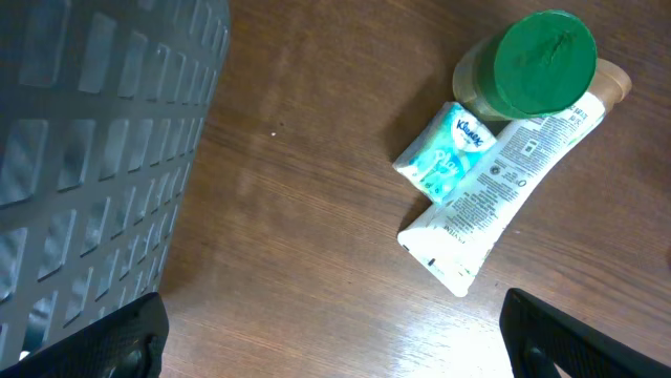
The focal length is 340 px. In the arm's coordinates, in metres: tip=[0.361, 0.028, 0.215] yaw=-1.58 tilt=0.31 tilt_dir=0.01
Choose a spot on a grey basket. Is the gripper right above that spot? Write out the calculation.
Grey basket: at (110, 67)
Where the gripper would land: (337, 190)
Gap right in the picture ≈ -0.081 m
Gap up in the picture ≈ 0.072 m
Picture right, in the arm's axes = (cos(yaw), sin(yaw)) = (cos(-1.58), sin(-1.58)) = (-0.009, -1.000)
Picture up, in the arm's axes = (-sin(yaw), cos(yaw)) = (1.000, -0.009)
Move = gap right * picture right + gap up * picture up = -0.081 * (-0.009, -1.000) + 0.072 * (1.000, -0.009) = (0.073, 0.080) m
Target = tip + move = (0.361, 0.028) + (0.073, 0.080) = (0.434, 0.108) m
Length of the move = sqrt(0.073^2 + 0.080^2) = 0.108 m
Lined up (within 0.02 m)? 0.108 >= 0.02, so no
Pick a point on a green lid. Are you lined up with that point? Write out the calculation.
Green lid: at (537, 67)
Where the gripper would land: (337, 190)
Gap right in the picture ≈ 0.129 m
Gap up in the picture ≈ 0.094 m
Picture right, in the arm's axes = (cos(yaw), sin(yaw)) = (cos(-1.58), sin(-1.58)) = (-0.009, -1.000)
Picture up, in the arm's axes = (-sin(yaw), cos(yaw)) = (1.000, -0.009)
Move = gap right * picture right + gap up * picture up = 0.129 * (-0.009, -1.000) + 0.094 * (1.000, -0.009) = (0.093, -0.130) m
Target = tip + move = (0.361, 0.028) + (0.093, -0.130) = (0.454, -0.102) m
Length of the move = sqrt(0.093^2 + (-0.130)^2) = 0.160 m
Lined up (within 0.02 m)? 0.160 >= 0.02, so no
